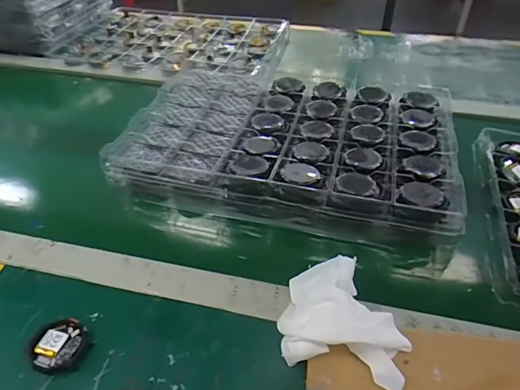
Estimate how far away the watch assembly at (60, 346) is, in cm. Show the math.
Opposite edges: (29, 345), (90, 345)
Real size ≈ 5.5 cm
Apparent size = 90 − 29 = 61 px
Focal length ≈ 420 px
Depth = focal length × real size / apparent size = 420 × 5.5 / 61 = 37.9 cm
